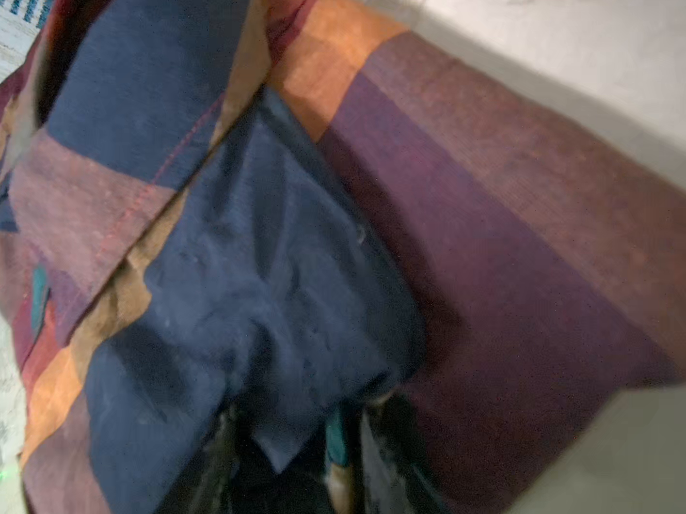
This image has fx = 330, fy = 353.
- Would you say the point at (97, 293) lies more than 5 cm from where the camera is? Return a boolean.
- true
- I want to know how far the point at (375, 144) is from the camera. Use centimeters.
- 9.6 cm
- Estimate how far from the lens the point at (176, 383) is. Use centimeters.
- 9.0 cm
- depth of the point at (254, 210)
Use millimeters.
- 89 mm
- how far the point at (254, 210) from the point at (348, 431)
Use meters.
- 0.060 m
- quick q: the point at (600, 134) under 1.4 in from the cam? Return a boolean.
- false
